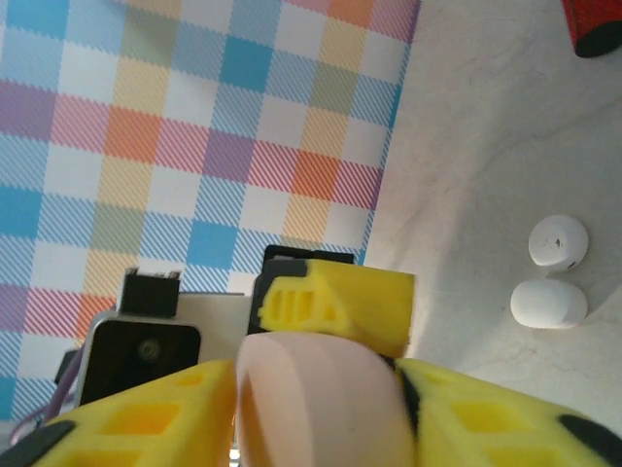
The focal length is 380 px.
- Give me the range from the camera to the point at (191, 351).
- approximately 15.6 centimetres
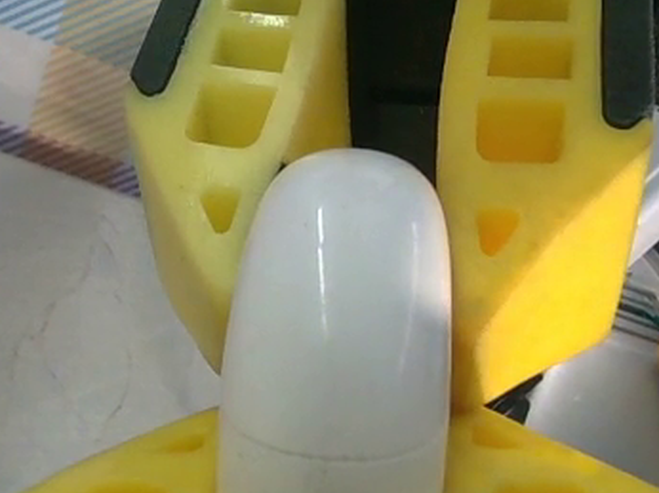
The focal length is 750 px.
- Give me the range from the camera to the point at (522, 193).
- approximately 8.4 centimetres
